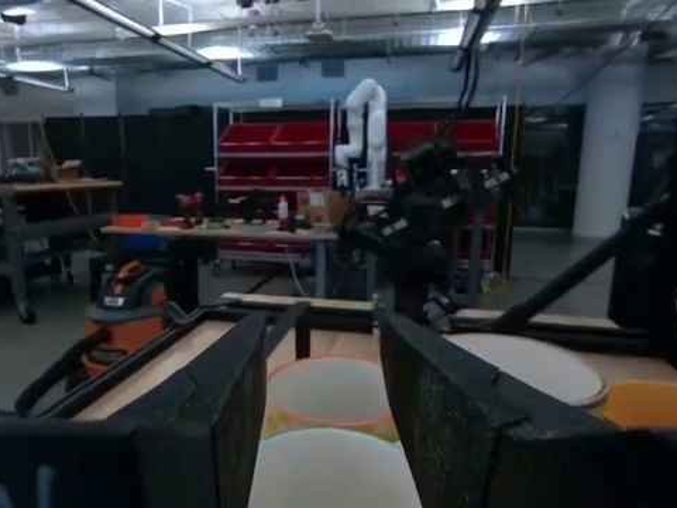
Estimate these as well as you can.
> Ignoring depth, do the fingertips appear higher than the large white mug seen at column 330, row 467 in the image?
yes
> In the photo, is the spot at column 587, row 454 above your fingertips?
no
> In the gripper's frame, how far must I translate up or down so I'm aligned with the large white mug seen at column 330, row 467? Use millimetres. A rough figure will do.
107 millimeters down
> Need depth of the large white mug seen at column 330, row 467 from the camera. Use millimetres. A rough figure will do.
around 211 millimeters
